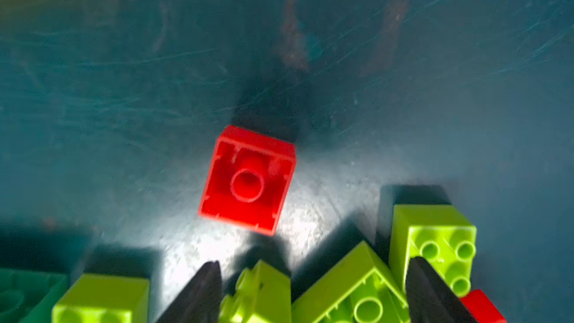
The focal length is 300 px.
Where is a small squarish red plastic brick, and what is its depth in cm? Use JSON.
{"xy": [252, 167], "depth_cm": 11.9}
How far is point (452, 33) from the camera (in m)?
0.139
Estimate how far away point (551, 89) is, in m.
0.148
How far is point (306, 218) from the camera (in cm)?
14.7
